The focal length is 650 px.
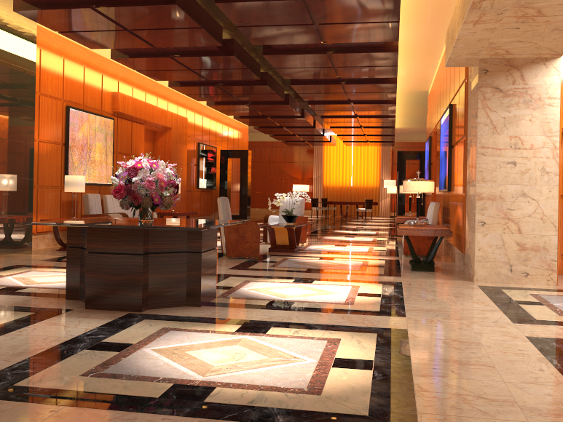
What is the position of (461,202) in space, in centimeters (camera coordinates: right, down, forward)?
(253, -12, 914)

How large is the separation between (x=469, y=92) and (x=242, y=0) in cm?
338

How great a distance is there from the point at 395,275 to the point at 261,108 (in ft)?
31.1

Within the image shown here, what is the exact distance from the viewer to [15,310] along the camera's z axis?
17.8ft

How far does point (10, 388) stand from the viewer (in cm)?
332

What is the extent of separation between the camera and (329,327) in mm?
5078

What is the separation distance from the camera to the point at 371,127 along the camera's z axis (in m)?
21.6

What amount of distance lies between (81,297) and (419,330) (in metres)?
3.06

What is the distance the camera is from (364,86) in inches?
524

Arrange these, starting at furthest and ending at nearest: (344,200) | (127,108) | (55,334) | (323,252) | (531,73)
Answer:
1. (344,200)
2. (127,108)
3. (323,252)
4. (531,73)
5. (55,334)

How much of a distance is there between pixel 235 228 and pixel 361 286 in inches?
122

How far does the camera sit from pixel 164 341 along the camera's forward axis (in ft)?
14.6

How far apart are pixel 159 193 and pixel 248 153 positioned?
52.0 feet

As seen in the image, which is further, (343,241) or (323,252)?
(343,241)

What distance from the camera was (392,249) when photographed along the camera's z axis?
12.6 m

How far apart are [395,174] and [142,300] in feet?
91.2

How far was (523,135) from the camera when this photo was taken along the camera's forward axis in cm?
782

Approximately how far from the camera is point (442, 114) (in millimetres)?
12973

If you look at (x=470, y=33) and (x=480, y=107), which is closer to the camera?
(x=470, y=33)

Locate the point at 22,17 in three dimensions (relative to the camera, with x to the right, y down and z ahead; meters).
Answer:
(-4.17, -3.11, 10.19)

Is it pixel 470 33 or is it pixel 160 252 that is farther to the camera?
pixel 470 33

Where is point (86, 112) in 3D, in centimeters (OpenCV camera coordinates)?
(-381, -193, 1245)

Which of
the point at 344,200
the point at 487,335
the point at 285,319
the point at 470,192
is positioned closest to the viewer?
the point at 487,335
